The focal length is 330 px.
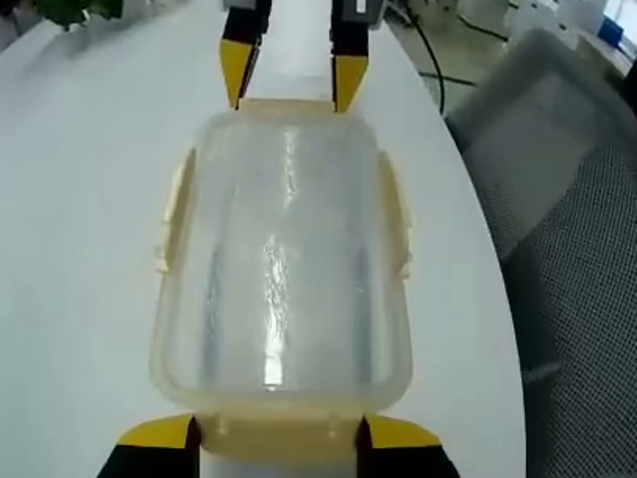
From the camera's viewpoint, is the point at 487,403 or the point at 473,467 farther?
the point at 487,403

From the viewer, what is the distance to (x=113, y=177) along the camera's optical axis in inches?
11.26

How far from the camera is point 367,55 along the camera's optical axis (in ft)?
0.593

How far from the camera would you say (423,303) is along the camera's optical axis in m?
0.233

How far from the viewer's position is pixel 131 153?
0.304m

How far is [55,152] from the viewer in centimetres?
31.0

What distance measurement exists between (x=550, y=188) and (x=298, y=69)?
1.102 feet

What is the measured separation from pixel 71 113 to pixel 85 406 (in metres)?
0.409

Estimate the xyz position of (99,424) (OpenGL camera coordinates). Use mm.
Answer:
(-152, -127, -165)

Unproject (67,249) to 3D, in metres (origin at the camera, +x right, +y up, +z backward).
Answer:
(-0.228, -0.005, -0.239)

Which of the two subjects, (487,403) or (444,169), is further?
(444,169)

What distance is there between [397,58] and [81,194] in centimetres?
46.4

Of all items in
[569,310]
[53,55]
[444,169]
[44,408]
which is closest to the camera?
[44,408]

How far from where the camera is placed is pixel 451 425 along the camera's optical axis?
0.185 m

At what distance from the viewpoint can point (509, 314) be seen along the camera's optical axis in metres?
0.231

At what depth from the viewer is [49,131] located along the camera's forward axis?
0.335 meters

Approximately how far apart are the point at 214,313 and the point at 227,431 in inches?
3.54

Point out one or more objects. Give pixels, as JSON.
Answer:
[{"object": "grey mesh chair", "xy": [600, 246]}, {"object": "white table", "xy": [3, 275]}, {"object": "clear plastic container", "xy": [281, 261]}]
